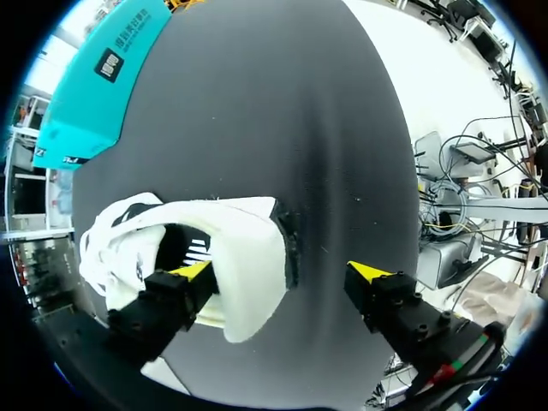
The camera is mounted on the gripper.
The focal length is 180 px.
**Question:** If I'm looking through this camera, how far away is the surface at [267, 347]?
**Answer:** 0.172 meters

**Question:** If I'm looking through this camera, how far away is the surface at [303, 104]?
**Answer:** 0.169 meters

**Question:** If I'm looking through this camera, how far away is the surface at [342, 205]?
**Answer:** 0.165 meters

